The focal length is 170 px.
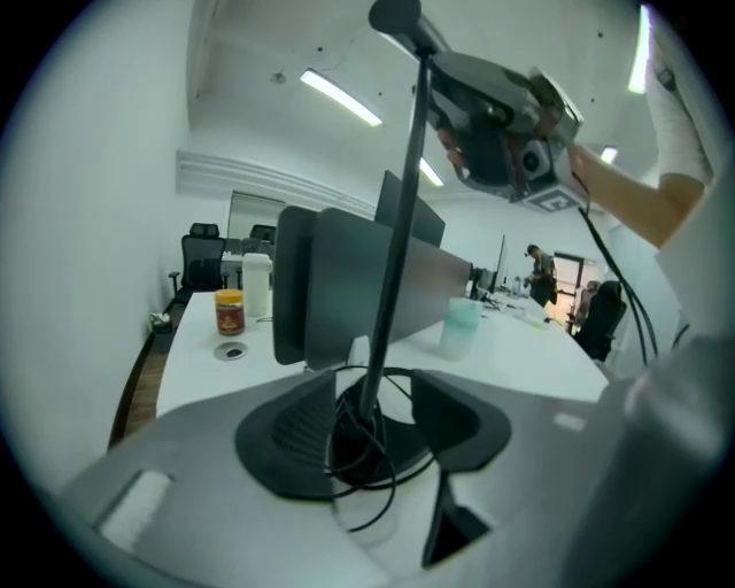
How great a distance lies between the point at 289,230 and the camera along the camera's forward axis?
214 mm

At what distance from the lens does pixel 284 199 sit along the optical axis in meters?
2.754

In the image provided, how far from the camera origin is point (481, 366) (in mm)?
341

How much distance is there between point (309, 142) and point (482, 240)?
14.017ft

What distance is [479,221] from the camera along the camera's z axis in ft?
12.129

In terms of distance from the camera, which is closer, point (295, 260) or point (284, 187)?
point (295, 260)

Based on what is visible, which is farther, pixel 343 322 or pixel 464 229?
pixel 464 229

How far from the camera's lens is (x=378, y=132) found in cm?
257.6

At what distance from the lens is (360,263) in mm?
270

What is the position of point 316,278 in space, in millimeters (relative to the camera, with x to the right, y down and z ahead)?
(-70, -14, 224)

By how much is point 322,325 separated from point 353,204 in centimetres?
371.1

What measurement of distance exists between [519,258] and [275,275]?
467.7cm

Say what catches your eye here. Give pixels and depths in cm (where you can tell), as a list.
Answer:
- lamp (396, 247)
- orange-lidded jar (230, 310): 32.0 cm

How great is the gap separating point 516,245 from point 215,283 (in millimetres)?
5510

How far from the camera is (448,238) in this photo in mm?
4186

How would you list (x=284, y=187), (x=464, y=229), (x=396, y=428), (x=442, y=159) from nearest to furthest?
(x=396, y=428)
(x=284, y=187)
(x=442, y=159)
(x=464, y=229)

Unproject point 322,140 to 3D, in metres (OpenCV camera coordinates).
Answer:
(-0.891, -2.812, 2.628)

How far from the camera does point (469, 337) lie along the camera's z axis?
348 mm
